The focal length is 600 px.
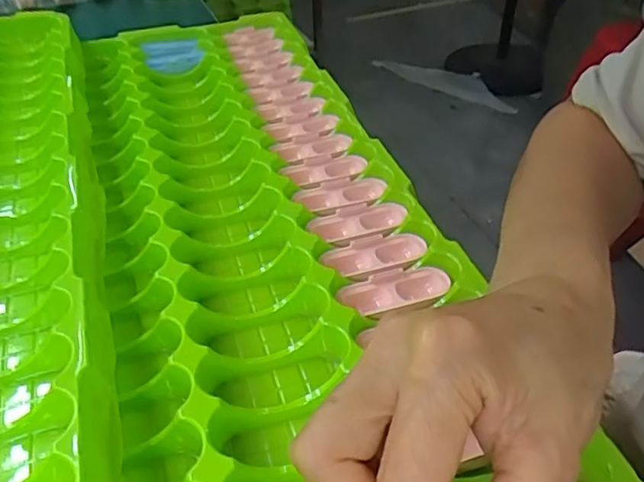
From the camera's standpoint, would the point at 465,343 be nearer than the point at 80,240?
Yes

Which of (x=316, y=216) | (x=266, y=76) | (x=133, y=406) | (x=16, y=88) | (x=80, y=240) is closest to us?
(x=133, y=406)

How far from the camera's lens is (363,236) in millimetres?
359

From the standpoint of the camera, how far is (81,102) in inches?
17.20

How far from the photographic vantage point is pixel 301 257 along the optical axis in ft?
1.137

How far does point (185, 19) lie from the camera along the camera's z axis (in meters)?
0.774

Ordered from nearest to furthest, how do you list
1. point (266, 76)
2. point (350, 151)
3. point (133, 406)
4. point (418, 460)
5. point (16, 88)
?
1. point (418, 460)
2. point (133, 406)
3. point (350, 151)
4. point (16, 88)
5. point (266, 76)

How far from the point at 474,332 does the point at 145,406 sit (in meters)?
0.187

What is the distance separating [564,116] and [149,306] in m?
0.263

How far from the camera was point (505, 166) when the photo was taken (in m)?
1.774

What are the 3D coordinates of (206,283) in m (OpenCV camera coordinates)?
(-0.065, 0.024, 0.341)

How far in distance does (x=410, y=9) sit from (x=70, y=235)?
231.8 cm

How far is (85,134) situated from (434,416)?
13.81 inches

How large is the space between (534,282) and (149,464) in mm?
183

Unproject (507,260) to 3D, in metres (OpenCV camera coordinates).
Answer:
(0.080, 0.008, 0.259)

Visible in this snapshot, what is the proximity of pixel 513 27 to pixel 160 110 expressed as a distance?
1.851m

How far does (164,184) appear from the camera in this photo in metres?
0.393

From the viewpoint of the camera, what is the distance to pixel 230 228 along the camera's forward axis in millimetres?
398

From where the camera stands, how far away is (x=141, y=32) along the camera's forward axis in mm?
552

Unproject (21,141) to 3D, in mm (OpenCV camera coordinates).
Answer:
(-210, -70, 422)

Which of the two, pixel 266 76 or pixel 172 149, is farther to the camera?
pixel 266 76

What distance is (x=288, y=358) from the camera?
30.7 cm

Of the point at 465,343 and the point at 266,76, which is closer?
the point at 465,343
